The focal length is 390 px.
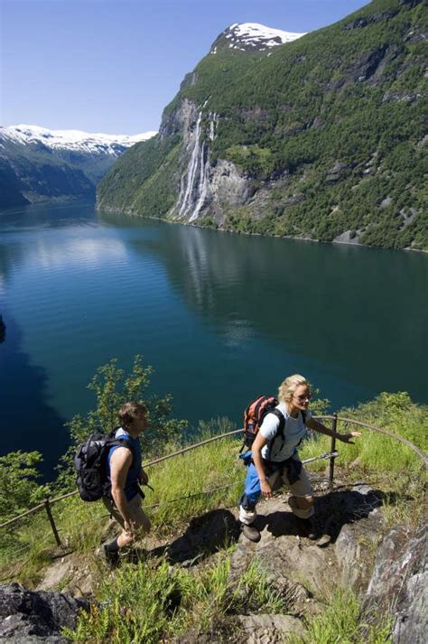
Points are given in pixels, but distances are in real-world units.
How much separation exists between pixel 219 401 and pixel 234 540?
30869 mm

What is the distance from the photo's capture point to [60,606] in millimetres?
3635

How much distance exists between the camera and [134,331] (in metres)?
52.2

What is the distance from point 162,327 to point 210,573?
5068cm

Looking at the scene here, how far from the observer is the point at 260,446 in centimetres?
436

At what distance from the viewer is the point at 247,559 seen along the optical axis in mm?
4629

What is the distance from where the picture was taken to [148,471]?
7105 mm

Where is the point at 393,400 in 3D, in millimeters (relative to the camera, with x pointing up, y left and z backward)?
(-4718, -10764, -23641)

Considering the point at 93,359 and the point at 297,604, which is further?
the point at 93,359

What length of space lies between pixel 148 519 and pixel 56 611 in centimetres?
143

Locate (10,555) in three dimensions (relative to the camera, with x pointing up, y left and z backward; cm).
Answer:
(-316, 276, -534)

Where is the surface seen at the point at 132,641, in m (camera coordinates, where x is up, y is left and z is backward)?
(-2.50, 0.64, -3.07)

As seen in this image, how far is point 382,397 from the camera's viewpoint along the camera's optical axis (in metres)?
27.0

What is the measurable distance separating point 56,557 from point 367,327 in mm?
53986

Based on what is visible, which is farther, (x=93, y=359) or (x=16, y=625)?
(x=93, y=359)

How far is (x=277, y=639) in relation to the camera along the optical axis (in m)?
3.35

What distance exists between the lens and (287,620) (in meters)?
3.52

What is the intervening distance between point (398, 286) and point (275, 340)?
111 ft

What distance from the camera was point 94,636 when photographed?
3143 millimetres

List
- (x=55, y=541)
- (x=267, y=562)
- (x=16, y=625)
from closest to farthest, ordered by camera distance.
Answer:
(x=16, y=625) → (x=267, y=562) → (x=55, y=541)

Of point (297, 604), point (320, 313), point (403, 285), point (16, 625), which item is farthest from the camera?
point (403, 285)

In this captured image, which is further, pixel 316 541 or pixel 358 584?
pixel 316 541

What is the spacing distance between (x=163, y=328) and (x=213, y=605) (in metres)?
50.9
